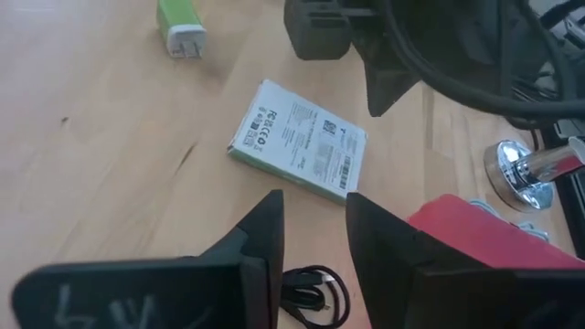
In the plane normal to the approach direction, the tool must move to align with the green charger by 104 millimetres left and 73 millimetres up.
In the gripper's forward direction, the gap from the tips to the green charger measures 180 millimetres.
